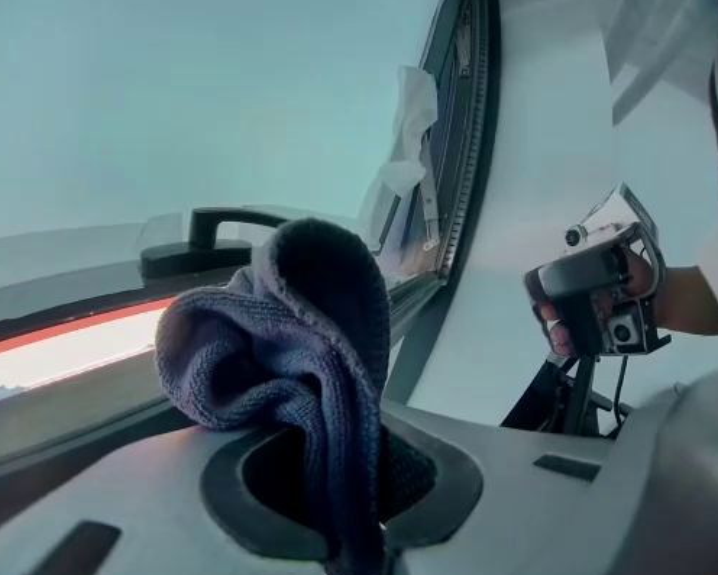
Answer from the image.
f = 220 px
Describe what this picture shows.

A bunched dark blue cloth sticks up from a dark opening in a pale surface, with a glass-like panel and a black handle behind it and a hand holding a black and silver device on the right.

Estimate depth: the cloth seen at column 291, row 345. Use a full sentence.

The cloth seen at column 291, row 345 lies at roughly 69 mm from the camera.

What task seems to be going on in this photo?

A cloth is being handled near a glass-like panel, possibly to wipe it.

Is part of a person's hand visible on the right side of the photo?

Yes, it is.

